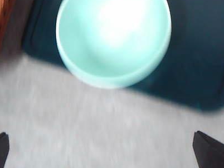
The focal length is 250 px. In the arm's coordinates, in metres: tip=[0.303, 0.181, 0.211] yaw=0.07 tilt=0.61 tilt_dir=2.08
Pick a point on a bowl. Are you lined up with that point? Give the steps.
Bowl: at (113, 25)
Spot straight below the gripper: (144, 131)
Gap right in the image ≈ -0.034 m
Gap up in the image ≈ 0.130 m
Image right, in the arm's axes = (cos(yaw), sin(yaw)) = (cos(0.07), sin(0.07)) = (0.998, 0.070)
Image up, in the arm's axes = (-sin(yaw), cos(yaw)) = (-0.070, 0.998)
Move = gap right * image right + gap up * image up = -0.034 * (0.998, 0.070) + 0.130 * (-0.070, 0.998) = (-0.043, 0.127) m
Target = tip + move = (0.303, 0.181) + (-0.043, 0.127) = (0.260, 0.308) m
Length of the move = sqrt((-0.043)^2 + 0.127^2) = 0.134 m
Lined up (within 0.02 m)? 0.134 >= 0.02, so no
